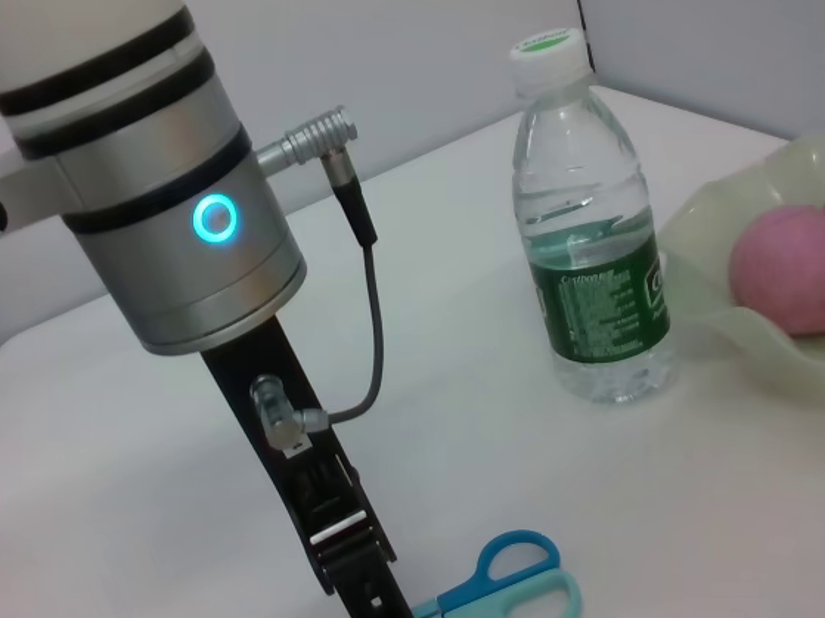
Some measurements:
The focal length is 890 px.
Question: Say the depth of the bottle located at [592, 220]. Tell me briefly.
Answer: 40 cm, roughly.

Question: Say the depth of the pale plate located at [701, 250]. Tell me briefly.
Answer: 46 cm, roughly.

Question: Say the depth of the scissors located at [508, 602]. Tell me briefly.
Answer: 36 cm, roughly.

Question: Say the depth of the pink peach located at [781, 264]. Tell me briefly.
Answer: 42 cm, roughly.

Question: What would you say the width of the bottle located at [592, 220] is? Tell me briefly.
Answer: The bottle located at [592, 220]: about 6 cm.

